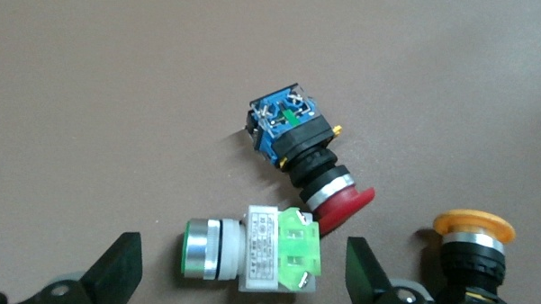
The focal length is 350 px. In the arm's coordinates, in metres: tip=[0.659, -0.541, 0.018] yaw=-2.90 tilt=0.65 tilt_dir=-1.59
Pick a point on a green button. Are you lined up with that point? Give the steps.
Green button: at (266, 247)
Going straight down, the gripper lands at: (244, 257)
Gap right in the image ≈ 0.009 m
Gap up in the image ≈ 0.002 m
Image right, in the arm's axes = (cos(yaw), sin(yaw)) = (cos(-2.90), sin(-2.90)) = (-0.971, -0.239)
Image up, in the arm's axes = (-sin(yaw), cos(yaw)) = (0.239, -0.971)
Move = gap right × image right + gap up × image up = 0.009 × (-0.971, -0.239) + 0.002 × (0.239, -0.971) = (-0.008, -0.004) m
Target = tip + move = (0.659, -0.541) + (-0.008, -0.004) = (0.651, -0.545) m
Distance to move = √((-0.008)² + (-0.004)²) = 0.009 m
Lined up (within 0.02 m)? 0.009 < 0.02, so yes
